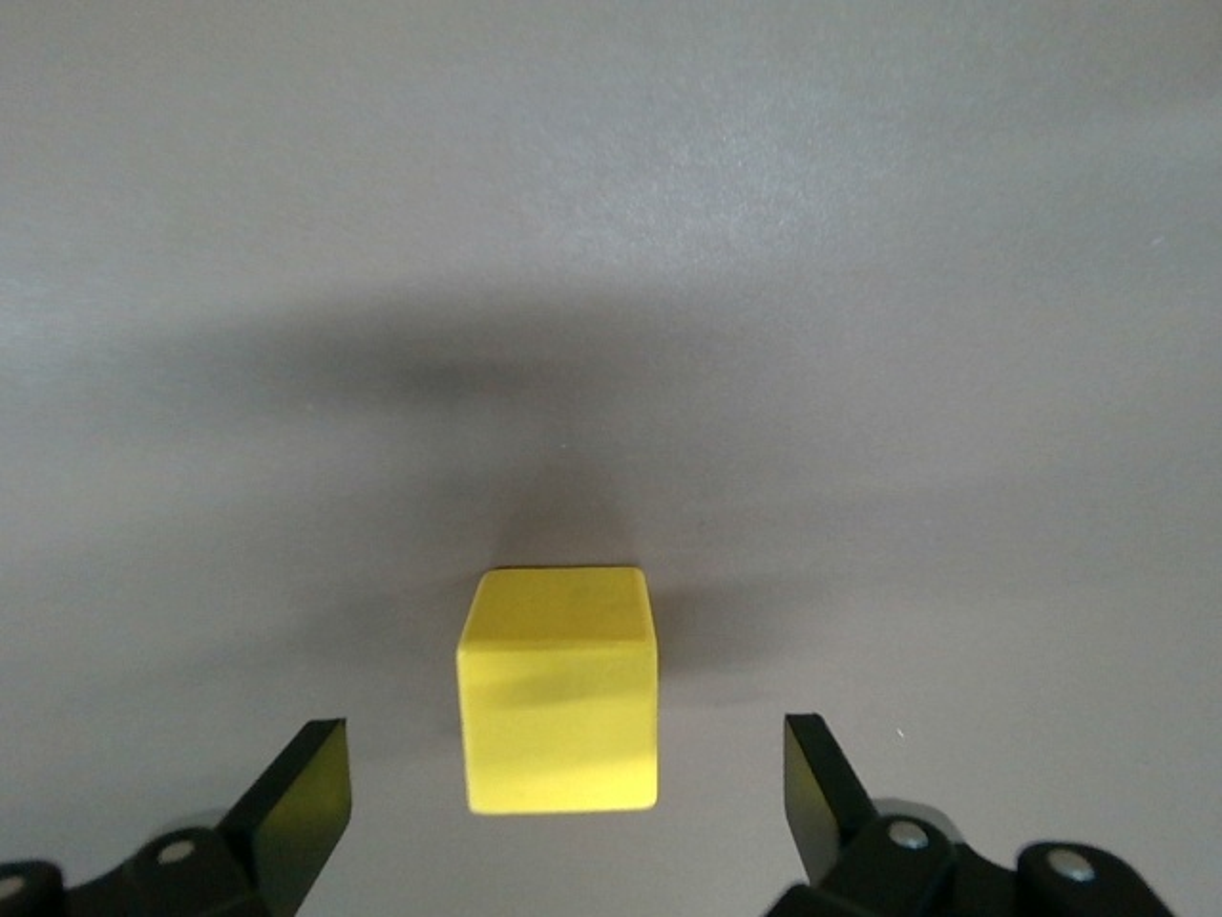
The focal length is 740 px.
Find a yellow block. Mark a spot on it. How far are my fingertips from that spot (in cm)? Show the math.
Where the fingertips would meet: at (567, 730), depth: about 16.4 cm
Yellow block: at (558, 648), depth: about 18.0 cm
Forward = object depth - fingertip depth = 18.0 - 16.4 = 1.6 cm
Right of the fingertips: about -0.3 cm
Down from the fingertips: about -1.4 cm
Total distance = sqrt(forward^2 + right^2 + down^2) = sqrt(1.6^2 + (-0.3)^2 + (-1.4)^2) = 2.1 cm
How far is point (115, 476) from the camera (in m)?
0.212
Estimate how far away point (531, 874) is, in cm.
24.9
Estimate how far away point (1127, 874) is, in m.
0.095
